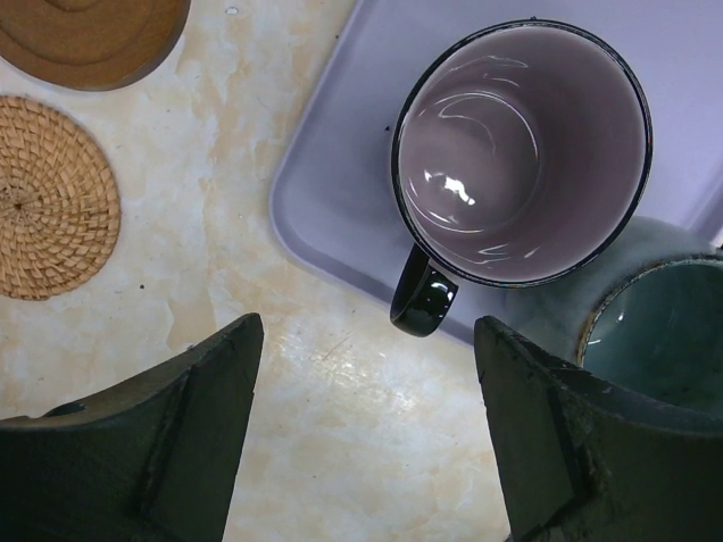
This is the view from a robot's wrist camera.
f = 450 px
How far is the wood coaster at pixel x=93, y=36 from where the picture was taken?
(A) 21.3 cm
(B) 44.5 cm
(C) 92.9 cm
A
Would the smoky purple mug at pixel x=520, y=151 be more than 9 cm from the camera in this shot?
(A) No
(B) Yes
B
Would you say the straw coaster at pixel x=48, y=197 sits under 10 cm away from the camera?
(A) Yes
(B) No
B
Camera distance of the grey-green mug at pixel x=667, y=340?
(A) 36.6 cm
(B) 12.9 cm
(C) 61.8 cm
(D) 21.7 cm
D
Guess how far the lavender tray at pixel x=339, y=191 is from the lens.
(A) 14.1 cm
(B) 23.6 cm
B
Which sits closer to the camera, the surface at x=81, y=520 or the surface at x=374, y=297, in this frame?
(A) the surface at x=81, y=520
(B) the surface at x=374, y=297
A
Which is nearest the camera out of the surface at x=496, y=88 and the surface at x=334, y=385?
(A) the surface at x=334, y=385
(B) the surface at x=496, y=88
B
